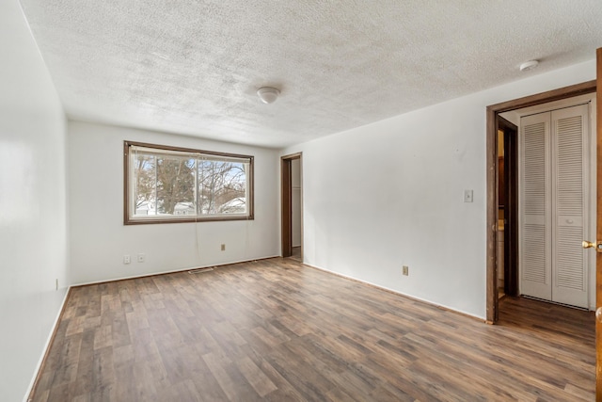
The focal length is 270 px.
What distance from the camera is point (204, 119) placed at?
11.6 feet

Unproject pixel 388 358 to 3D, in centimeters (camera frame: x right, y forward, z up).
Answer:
(64, 200, -115)

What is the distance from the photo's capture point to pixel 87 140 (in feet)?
12.3

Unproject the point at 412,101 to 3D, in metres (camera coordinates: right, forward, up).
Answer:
(1.21, 2.95, 1.08)

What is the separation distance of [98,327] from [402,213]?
3390 millimetres

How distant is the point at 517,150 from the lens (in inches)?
131

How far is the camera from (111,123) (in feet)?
12.4

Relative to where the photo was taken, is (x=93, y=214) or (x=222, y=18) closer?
(x=222, y=18)

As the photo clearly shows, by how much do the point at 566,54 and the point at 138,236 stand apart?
5.13 metres

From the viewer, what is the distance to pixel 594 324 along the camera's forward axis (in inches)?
99.5

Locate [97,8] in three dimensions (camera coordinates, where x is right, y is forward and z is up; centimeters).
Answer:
(-115, 153, 108)

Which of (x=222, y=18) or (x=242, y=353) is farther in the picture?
(x=242, y=353)

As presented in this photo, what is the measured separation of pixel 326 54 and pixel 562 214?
3.16 meters

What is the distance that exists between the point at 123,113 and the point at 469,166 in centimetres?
399

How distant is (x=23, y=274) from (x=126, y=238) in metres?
2.63

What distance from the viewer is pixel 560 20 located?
5.37 ft

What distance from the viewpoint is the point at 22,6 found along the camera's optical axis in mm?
1516

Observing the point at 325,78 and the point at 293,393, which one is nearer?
the point at 293,393

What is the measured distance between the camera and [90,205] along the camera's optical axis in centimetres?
375

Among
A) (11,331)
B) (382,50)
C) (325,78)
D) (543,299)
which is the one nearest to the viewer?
(11,331)

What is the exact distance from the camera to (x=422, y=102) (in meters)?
2.98

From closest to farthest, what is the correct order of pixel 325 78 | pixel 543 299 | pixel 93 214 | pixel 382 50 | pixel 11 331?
pixel 11 331
pixel 382 50
pixel 325 78
pixel 543 299
pixel 93 214

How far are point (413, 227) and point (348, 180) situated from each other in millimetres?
1236
